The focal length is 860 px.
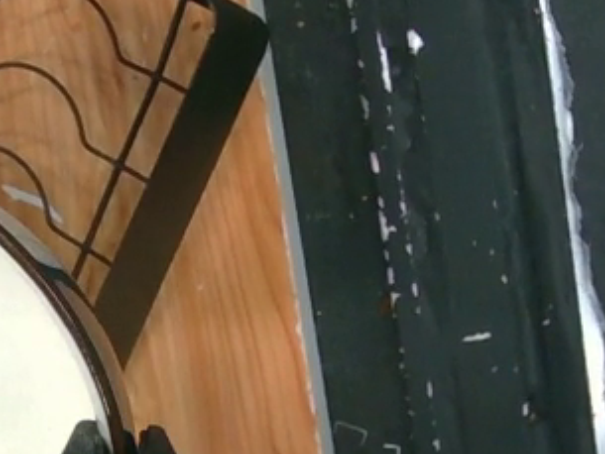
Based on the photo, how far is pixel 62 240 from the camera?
1.098 ft

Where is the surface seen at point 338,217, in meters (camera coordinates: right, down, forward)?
(0.011, -0.003, 0.330)

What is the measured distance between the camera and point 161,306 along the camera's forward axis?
0.350m

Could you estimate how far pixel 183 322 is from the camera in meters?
0.348

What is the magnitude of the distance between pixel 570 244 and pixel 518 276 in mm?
19

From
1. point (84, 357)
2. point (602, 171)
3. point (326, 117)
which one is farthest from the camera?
point (326, 117)

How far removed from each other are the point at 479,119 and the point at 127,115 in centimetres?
12.5

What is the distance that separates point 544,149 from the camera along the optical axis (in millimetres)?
308

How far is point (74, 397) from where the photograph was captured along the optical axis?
13.2 cm

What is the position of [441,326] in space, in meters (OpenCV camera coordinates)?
(0.048, 0.036, 0.320)

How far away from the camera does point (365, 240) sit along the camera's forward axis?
1.075 feet

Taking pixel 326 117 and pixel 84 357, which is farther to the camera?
pixel 326 117

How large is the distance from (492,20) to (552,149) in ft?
0.155

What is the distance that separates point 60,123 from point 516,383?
195mm

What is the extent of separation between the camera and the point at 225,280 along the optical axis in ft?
1.124

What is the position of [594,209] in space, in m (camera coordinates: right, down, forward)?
(0.091, -0.004, 0.303)

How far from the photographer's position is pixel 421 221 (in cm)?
32.1

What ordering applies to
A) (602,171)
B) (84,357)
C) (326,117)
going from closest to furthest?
(84,357) < (602,171) < (326,117)

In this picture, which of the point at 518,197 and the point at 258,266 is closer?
the point at 518,197

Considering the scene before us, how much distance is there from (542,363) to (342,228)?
84 mm

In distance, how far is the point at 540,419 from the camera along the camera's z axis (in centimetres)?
31.2

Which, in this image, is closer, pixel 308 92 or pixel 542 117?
pixel 542 117

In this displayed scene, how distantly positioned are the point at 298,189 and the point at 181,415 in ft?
0.343
